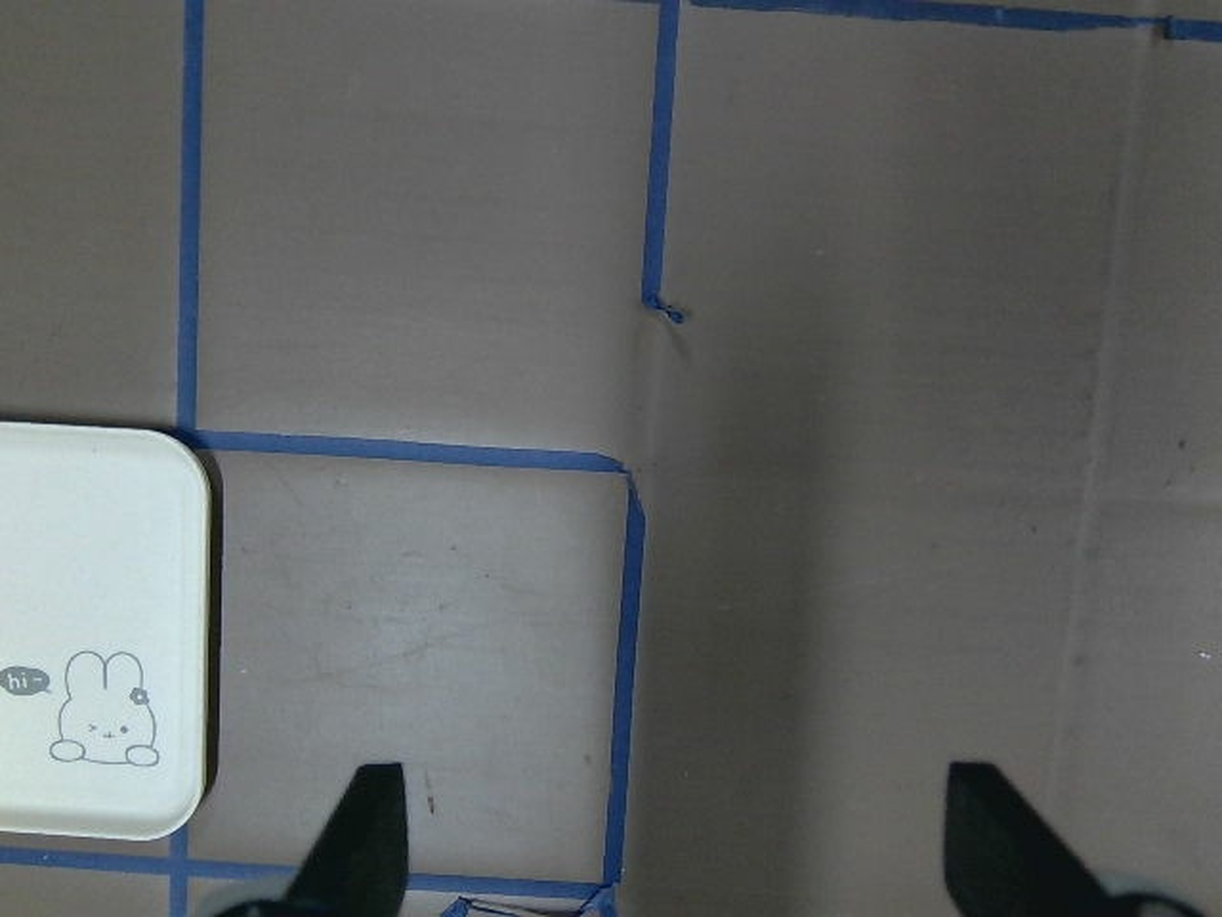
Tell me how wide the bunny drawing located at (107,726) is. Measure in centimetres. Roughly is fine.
Probably around 5 centimetres.

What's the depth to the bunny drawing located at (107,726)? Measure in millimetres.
That's 483 millimetres.

